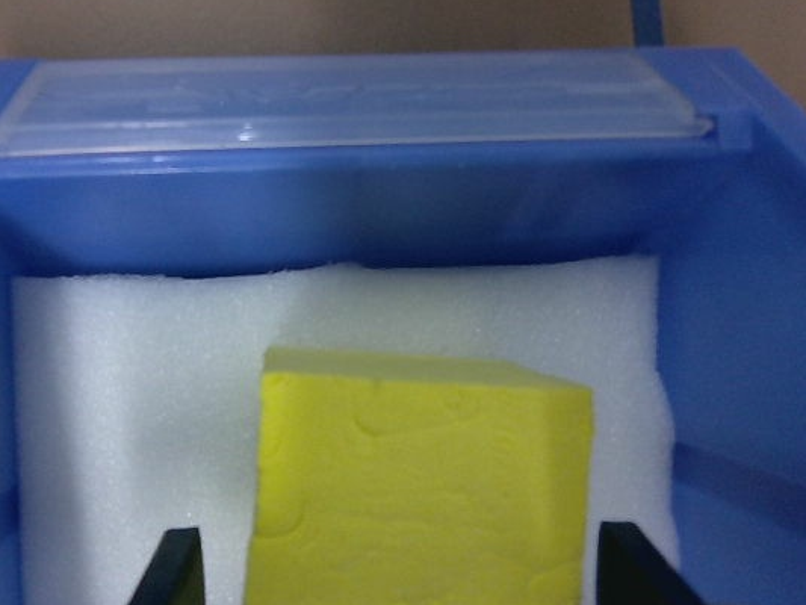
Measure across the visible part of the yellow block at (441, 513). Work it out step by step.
Physical span ≈ 6.4 cm
Edge pixels: (257, 502), (582, 523)
Span in pixels = √((582 − 257)² + (523 − 502)²) = 326 px
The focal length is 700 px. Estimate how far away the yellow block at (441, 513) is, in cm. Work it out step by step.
Depth = focal length × physical span / span in pixels = 700 × 6.4 / 326 = 13.7 cm
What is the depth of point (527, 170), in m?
0.156
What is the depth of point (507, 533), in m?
0.136
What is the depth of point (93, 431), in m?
0.183
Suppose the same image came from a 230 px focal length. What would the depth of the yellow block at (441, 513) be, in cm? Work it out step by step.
Depth = focal length × physical span / span in pixels = 230 × 6.4 / 326 = 4.5 cm
